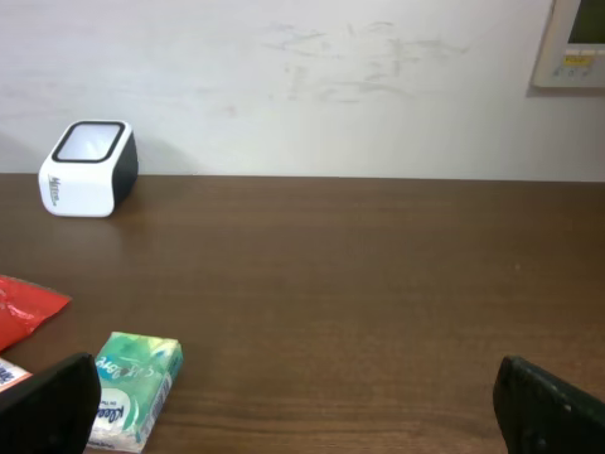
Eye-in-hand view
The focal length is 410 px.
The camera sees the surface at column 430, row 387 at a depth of 29.8 cm.
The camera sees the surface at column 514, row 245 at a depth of 47.7 cm.
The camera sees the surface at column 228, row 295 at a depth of 38.3 cm.
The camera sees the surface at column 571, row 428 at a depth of 7.1 cm.
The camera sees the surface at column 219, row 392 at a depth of 28.9 cm.
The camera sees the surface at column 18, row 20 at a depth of 52.0 cm.
